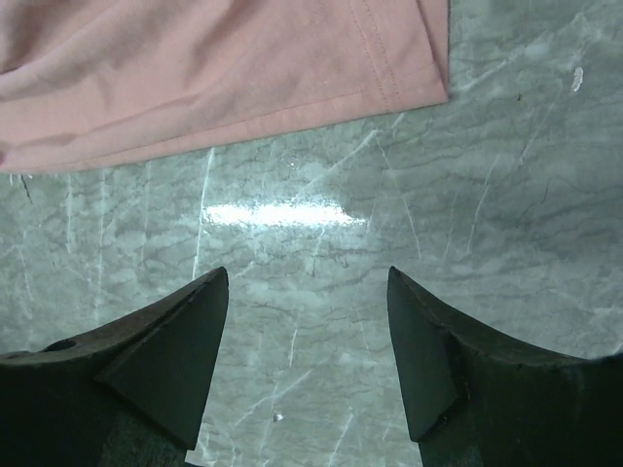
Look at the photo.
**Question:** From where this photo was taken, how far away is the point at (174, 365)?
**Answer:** 97mm

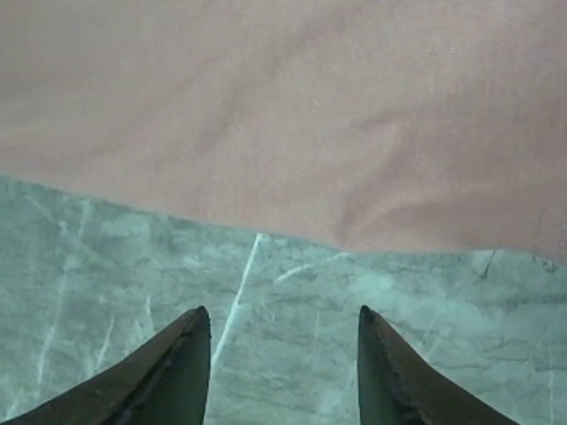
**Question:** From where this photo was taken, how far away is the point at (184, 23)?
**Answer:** 230mm

